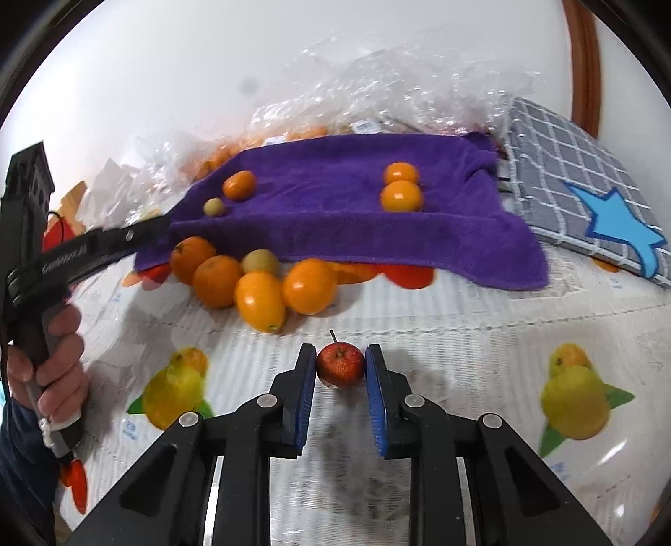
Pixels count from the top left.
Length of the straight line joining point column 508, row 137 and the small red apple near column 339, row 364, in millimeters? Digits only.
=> 357
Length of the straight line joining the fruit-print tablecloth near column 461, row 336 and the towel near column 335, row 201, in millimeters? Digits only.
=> 174
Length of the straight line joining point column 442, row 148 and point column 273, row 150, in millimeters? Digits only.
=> 238
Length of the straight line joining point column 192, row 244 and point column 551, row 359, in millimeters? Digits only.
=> 271
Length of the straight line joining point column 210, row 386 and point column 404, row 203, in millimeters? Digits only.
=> 189
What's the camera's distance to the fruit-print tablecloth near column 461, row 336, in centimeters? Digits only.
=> 13.5
